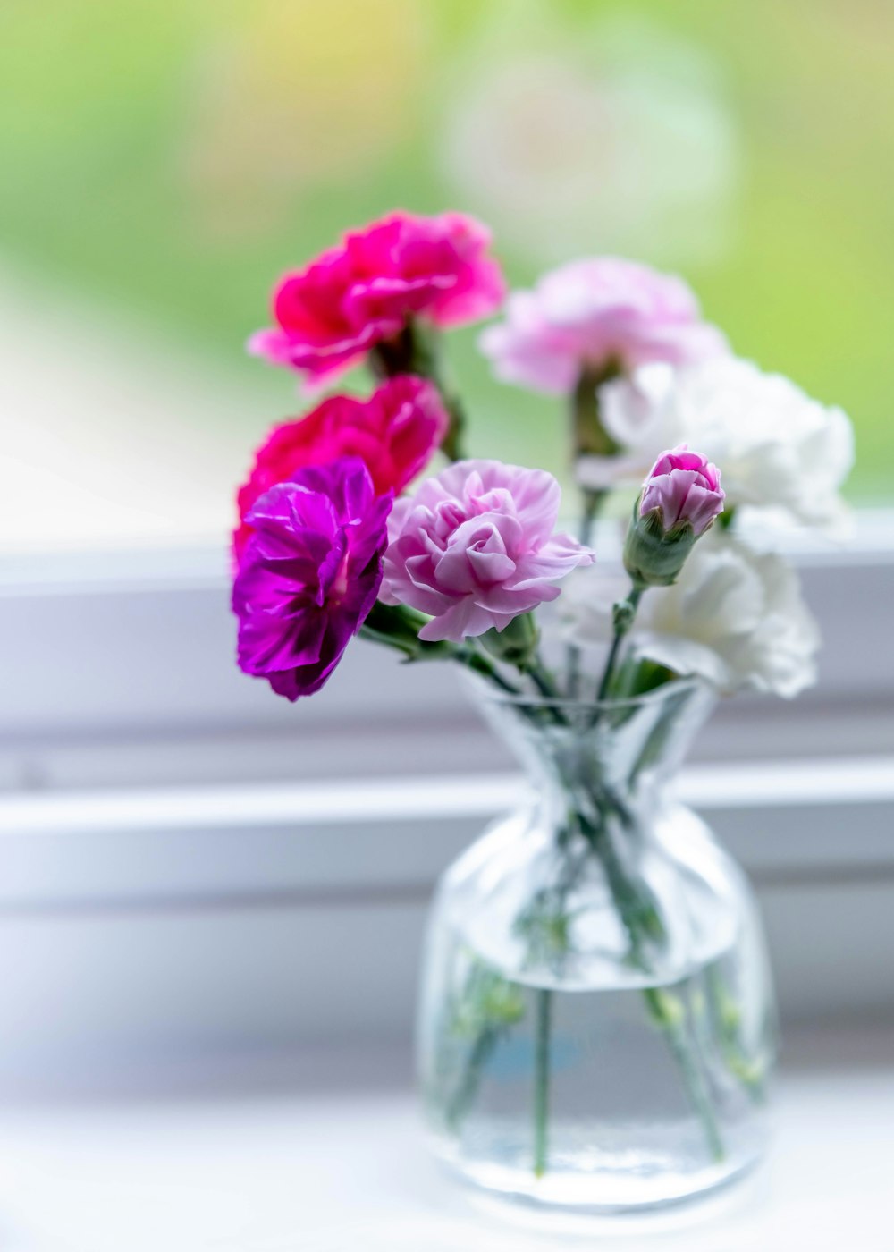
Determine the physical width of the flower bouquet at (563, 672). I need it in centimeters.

12.5cm

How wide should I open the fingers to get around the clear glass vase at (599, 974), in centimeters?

7.7cm

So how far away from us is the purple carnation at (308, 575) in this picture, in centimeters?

40.3cm

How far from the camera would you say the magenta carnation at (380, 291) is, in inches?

17.7in

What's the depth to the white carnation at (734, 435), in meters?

0.452m

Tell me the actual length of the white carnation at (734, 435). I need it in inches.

2.2in

